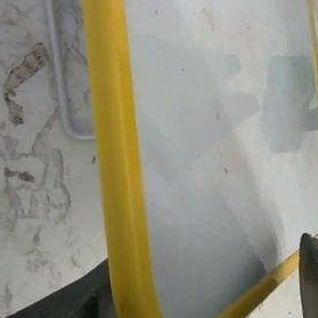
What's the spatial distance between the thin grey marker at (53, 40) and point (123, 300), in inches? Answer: Close to 6.8 inches.
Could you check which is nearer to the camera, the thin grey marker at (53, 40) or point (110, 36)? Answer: Going with point (110, 36).
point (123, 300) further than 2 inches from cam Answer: yes
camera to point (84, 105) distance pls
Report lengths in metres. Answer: Its depth is about 0.232 metres.
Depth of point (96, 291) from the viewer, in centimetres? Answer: About 10.0 centimetres from the camera.
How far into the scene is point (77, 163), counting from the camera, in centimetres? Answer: 22.8 centimetres, roughly.
